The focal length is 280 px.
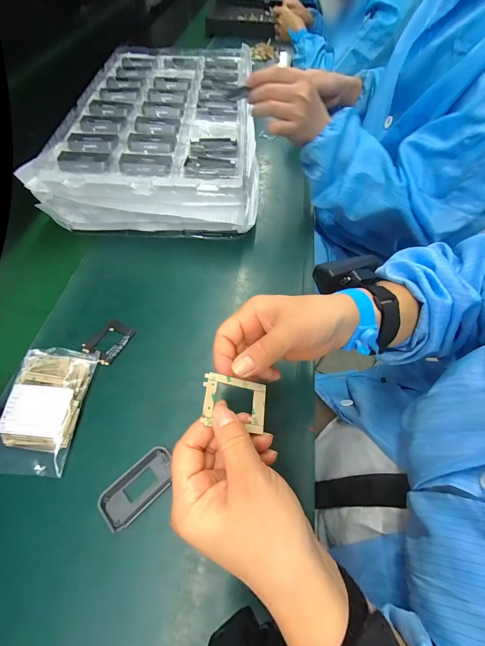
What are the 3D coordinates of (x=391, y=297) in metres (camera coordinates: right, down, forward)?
(0.148, -0.026, 0.277)

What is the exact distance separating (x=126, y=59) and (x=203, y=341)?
70.9cm

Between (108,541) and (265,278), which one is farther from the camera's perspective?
(265,278)

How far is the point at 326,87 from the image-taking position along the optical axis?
0.579 meters

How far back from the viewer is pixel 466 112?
13.41 inches

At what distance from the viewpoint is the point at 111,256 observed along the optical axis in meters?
0.444

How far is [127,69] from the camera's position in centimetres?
60.7

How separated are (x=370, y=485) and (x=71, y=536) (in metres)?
0.306

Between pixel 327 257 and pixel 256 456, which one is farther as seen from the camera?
pixel 327 257

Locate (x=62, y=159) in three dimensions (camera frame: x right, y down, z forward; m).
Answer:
(-0.268, -0.243, 0.413)

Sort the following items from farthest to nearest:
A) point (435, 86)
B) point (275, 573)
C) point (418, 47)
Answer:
point (418, 47) > point (435, 86) > point (275, 573)

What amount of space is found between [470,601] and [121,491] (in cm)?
27.5

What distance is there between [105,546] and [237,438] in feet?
0.592

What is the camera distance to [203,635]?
0.743 ft

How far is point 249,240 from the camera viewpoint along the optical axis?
0.461m

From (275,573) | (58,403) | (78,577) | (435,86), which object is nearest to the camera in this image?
(275,573)

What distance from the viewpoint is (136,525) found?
259 mm

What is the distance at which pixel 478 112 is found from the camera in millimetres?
331

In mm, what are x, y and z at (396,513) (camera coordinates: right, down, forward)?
(159, 197, 287)

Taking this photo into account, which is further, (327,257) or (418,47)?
(327,257)

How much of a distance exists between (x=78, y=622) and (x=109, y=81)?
2.682 feet

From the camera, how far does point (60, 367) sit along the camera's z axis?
1.047 ft

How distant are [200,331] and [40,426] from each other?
0.199 meters
